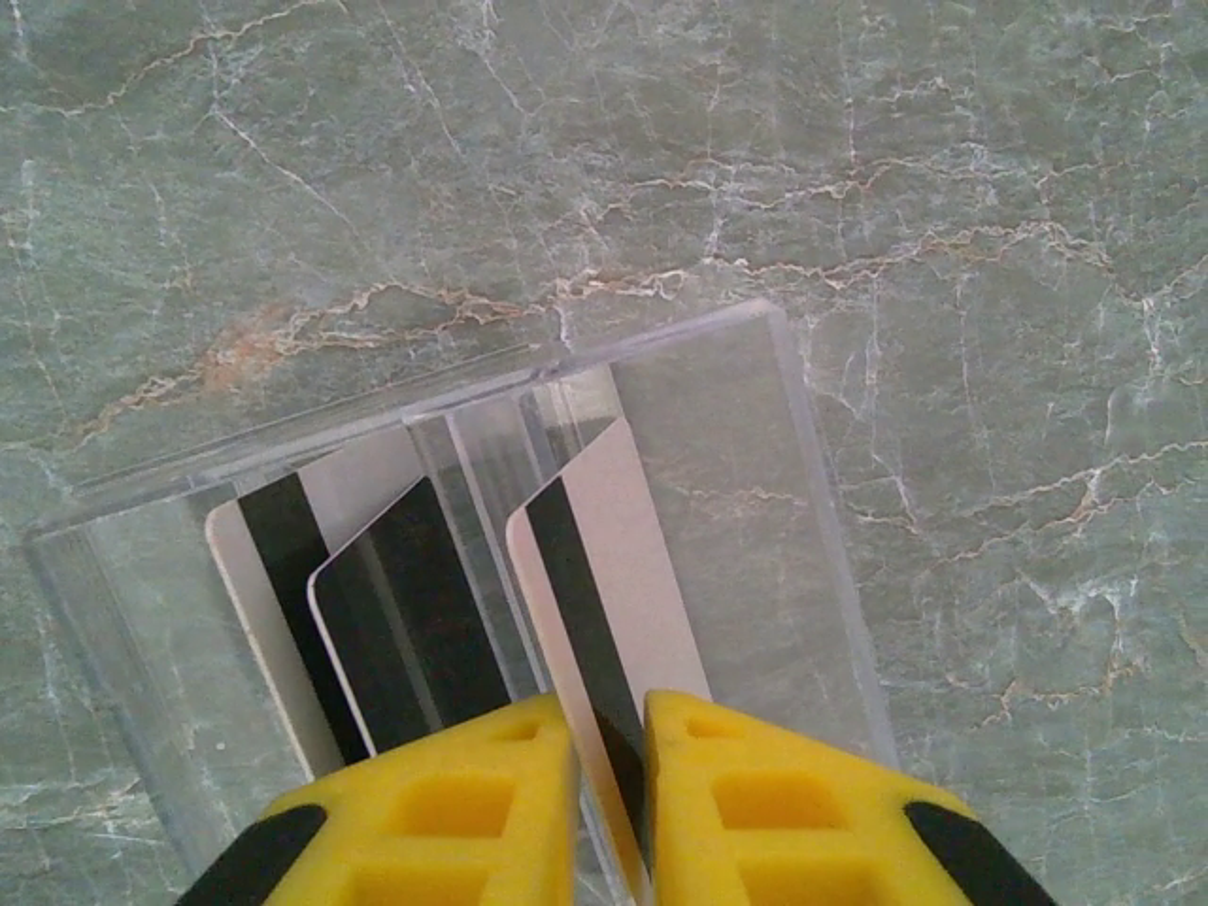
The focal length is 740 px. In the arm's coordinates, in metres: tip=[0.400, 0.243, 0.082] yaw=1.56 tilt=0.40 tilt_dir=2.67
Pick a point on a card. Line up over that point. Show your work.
Card: at (586, 542)
Spot straight below the gripper: (614, 724)
Gap right in the image ~ -0.003 m
Gap up in the image ~ 0.023 m
Image right, in the arm's axes = (cos(yaw), sin(yaw)) = (cos(1.56), sin(1.56)) = (0.011, 1.000)
Image up, in the arm's axes = (-sin(yaw), cos(yaw)) = (-1.000, 0.011)
Move = gap right * image right + gap up * image up = -0.003 * (0.011, 1.000) + 0.023 * (-1.000, 0.011) = (-0.023, -0.003) m
New position = tip + move = (0.400, 0.243) + (-0.023, -0.003) = (0.377, 0.240) m
Distance to move = sqrt((-0.023)**2 + (-0.003)**2) = 0.023 m
Lined up to begin with (within 0.02 m)? 0.023 >= 0.02, so no
